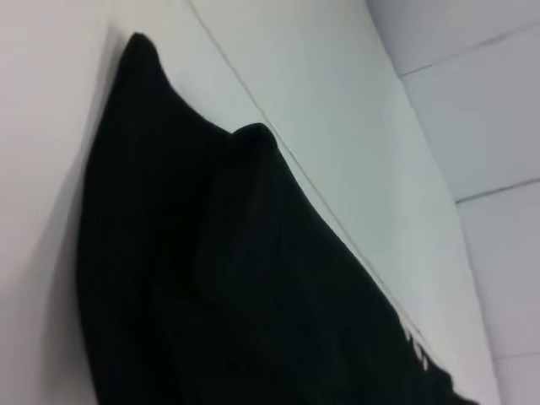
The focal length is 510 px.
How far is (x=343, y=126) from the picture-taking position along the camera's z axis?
1.756 feet

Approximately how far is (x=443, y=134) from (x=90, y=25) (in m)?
0.94

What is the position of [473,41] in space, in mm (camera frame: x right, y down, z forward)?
(359, -281, 890)

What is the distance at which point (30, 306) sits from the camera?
0.517 ft

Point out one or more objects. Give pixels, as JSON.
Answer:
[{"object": "shirt", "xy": [229, 279]}]

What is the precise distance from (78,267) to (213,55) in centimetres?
18.5

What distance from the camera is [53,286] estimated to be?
16.7 centimetres

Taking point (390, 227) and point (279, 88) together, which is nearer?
point (279, 88)

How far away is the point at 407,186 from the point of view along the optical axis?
29.60 inches

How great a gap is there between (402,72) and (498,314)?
1.646 feet

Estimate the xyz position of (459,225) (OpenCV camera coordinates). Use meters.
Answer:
(0.424, 0.044, 1.124)

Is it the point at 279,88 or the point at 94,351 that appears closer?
the point at 94,351

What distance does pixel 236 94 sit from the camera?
331 mm

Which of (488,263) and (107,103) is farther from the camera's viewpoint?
(488,263)

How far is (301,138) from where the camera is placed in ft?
1.36

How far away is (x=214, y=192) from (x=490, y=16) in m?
0.78

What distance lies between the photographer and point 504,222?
1.10 m

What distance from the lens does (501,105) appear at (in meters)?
0.98
